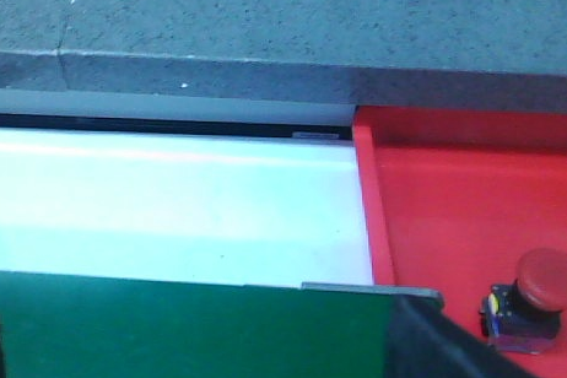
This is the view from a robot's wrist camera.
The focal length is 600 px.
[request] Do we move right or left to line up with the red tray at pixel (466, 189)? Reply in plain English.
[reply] The red tray at pixel (466, 189) is positioned to the gripper's right.
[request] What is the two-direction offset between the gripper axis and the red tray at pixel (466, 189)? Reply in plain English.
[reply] The in-plane displacement from the gripper axis to the red tray at pixel (466, 189) amounts to 0.206 metres right and 0.092 metres down.
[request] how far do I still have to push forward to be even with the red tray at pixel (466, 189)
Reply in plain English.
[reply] The red tray at pixel (466, 189) lies ahead of the gripper tips, along the gripper axis, by 0.320 metres.
